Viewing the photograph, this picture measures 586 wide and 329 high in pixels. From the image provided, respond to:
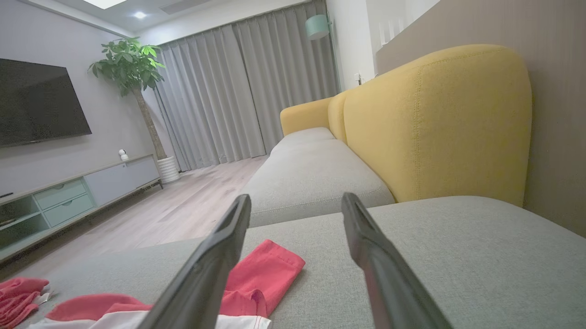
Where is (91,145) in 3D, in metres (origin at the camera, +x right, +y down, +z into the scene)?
(-2.345, -0.425, 2.549)

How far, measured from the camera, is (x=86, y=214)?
201.1cm

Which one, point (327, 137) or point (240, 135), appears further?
point (240, 135)

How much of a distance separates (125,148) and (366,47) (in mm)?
3188

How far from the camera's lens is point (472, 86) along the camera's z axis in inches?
19.81

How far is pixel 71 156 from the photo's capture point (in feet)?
7.580

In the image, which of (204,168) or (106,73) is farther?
(204,168)

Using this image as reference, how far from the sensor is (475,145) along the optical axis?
53.8 cm

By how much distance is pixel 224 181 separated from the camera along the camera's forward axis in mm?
2752

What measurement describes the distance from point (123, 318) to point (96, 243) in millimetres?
1964

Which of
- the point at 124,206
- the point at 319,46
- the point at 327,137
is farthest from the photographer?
the point at 319,46

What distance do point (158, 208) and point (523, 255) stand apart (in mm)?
2543

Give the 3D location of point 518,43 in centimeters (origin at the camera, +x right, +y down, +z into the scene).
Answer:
(57.6, -35.8, 54.2)

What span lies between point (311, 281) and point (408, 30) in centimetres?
133.4

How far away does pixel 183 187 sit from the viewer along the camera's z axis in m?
2.886

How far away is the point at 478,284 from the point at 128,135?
390.1cm

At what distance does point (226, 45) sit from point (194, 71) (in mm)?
686

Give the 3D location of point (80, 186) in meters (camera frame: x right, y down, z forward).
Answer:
(-1.937, 0.038, 1.995)

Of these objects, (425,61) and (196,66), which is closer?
(425,61)

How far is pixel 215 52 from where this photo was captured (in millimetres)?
3586

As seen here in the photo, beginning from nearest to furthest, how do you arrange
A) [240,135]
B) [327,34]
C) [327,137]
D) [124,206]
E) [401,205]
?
1. [401,205]
2. [327,137]
3. [124,206]
4. [327,34]
5. [240,135]

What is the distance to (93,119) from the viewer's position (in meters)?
2.618

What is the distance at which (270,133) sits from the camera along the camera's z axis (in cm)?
392.6
